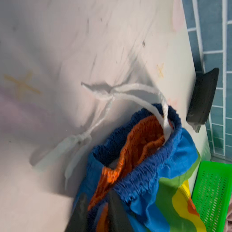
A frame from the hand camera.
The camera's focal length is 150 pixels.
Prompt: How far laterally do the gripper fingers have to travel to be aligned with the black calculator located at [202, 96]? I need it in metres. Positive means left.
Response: -0.238

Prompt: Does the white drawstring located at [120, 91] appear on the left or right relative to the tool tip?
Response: right

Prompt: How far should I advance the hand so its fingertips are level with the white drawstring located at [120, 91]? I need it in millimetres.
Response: 93

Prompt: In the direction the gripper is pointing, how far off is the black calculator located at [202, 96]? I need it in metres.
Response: 0.242

